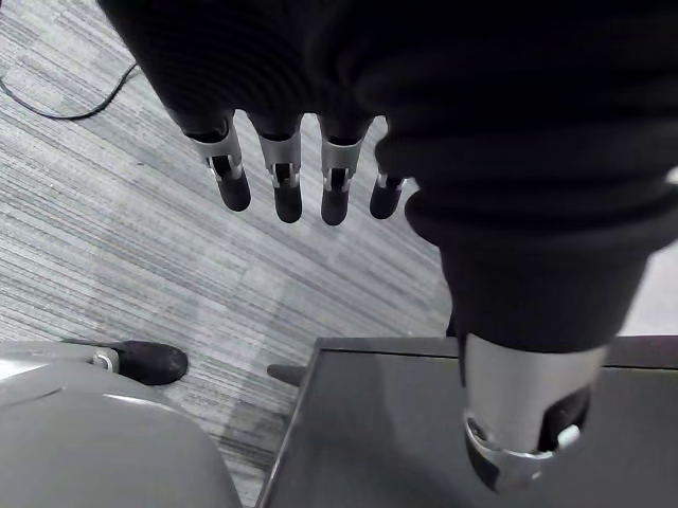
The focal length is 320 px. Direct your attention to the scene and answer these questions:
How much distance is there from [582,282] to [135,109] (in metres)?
0.72

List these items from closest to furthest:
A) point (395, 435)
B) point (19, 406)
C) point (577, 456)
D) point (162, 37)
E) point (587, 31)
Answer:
1. point (587, 31)
2. point (162, 37)
3. point (19, 406)
4. point (577, 456)
5. point (395, 435)

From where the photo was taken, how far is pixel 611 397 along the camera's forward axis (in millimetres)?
140

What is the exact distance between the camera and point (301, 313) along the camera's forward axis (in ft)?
2.16

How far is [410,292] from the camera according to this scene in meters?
0.80

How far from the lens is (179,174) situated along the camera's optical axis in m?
0.58

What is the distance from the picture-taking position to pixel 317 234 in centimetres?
69.9

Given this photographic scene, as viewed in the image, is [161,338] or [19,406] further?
[161,338]

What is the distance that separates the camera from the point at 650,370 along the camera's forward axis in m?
0.13

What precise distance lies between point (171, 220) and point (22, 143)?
242 millimetres

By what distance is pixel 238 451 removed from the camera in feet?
1.87

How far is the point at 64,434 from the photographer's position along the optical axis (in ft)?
0.34

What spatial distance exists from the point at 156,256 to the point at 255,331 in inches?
8.67

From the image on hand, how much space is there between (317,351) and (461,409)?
233mm

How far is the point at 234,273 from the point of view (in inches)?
23.81

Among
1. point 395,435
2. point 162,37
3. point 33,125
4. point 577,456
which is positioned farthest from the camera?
point 33,125

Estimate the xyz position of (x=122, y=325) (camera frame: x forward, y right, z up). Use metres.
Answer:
(0.513, -0.366, -0.098)

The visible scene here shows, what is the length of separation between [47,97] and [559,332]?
760mm

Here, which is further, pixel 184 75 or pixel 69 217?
pixel 69 217

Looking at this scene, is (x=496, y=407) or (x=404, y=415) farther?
(x=404, y=415)

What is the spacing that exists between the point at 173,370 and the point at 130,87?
0.51 meters

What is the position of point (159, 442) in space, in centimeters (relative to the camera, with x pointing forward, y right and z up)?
(12.5, -7.4, -7.0)

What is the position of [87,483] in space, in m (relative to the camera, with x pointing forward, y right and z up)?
(0.092, -0.077, -0.065)
